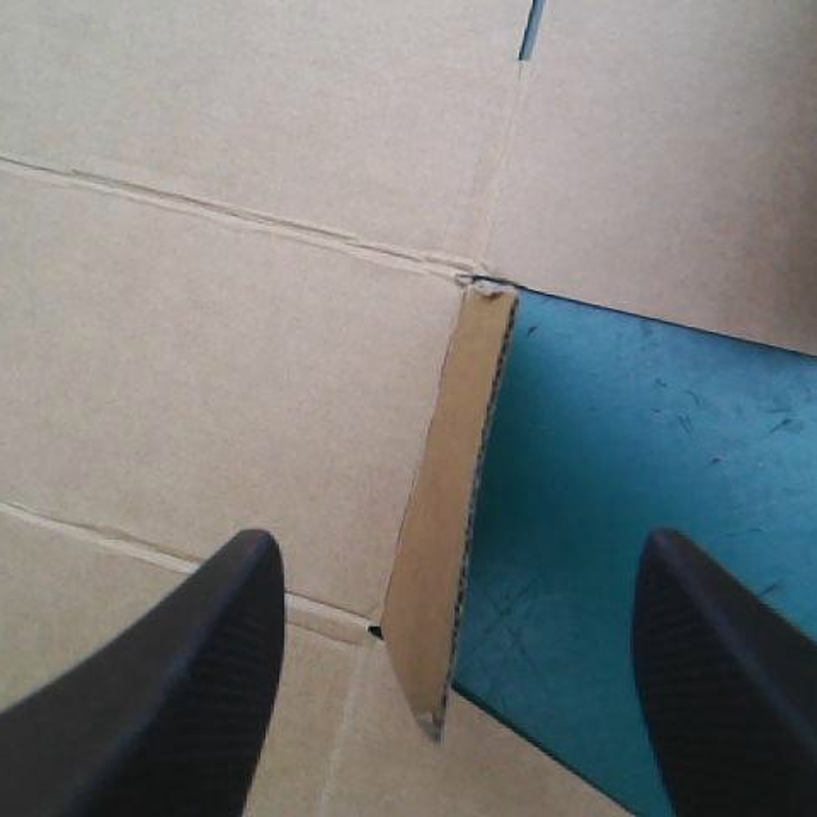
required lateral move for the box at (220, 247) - Left
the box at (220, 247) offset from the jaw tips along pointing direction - 0.14 meters
